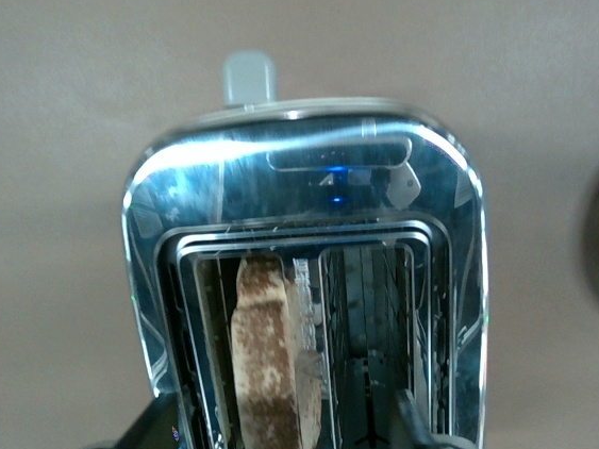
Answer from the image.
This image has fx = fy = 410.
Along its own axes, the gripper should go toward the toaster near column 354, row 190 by 0.026 m right and 0.084 m up.
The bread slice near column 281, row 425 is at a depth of 0.137 m.
